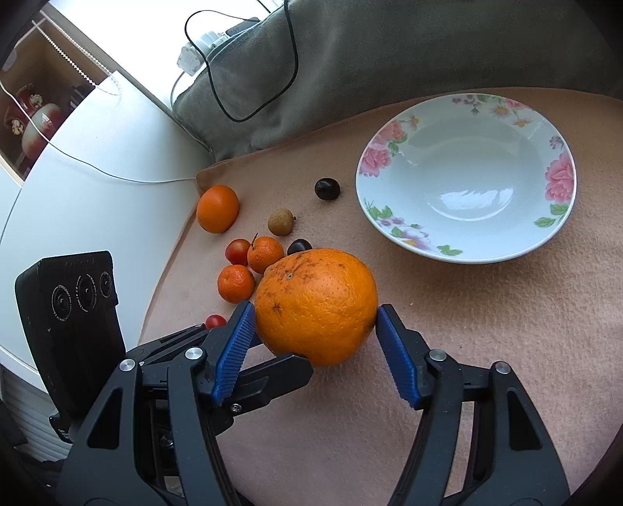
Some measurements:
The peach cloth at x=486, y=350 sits 9.8 centimetres from the camera.
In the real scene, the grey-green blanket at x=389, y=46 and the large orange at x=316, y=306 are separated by 24.7 centimetres, point to point.
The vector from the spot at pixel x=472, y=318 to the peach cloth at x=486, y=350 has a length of 2.2 centimetres.
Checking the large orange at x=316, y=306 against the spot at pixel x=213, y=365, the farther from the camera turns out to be the large orange at x=316, y=306.
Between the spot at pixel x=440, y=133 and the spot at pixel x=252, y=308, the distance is 21.3 centimetres.
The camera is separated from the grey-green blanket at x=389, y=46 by 16.9 centimetres.
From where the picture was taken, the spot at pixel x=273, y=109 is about 30.9 centimetres away.
